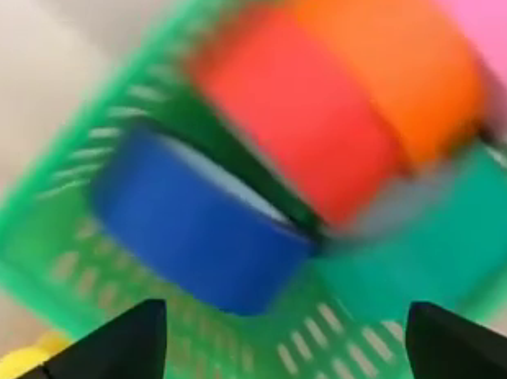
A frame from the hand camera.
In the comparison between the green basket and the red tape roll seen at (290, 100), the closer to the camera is the red tape roll.
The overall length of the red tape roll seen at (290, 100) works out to 0.059 m.
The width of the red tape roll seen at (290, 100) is 0.028 m.
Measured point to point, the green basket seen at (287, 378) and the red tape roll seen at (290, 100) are 0.094 m apart.
